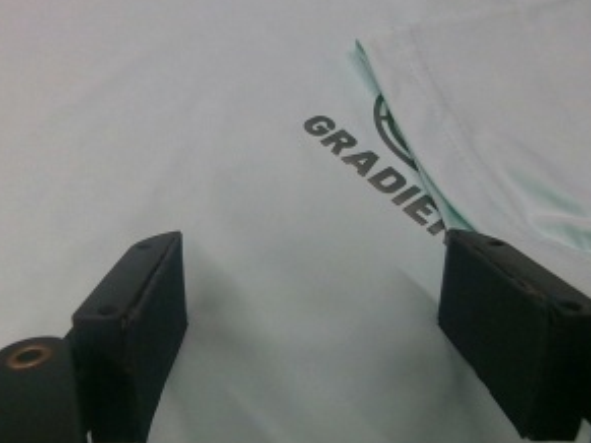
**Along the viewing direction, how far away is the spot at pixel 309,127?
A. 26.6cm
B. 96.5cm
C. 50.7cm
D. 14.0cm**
D.

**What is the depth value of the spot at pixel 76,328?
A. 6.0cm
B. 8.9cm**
A.

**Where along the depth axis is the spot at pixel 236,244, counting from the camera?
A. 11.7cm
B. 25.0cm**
A.

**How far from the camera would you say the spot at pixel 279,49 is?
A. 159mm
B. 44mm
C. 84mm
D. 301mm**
A.

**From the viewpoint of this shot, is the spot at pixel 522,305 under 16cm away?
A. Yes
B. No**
A.

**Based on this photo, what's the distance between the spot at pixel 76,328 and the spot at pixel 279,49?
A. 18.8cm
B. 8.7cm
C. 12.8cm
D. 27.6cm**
C.

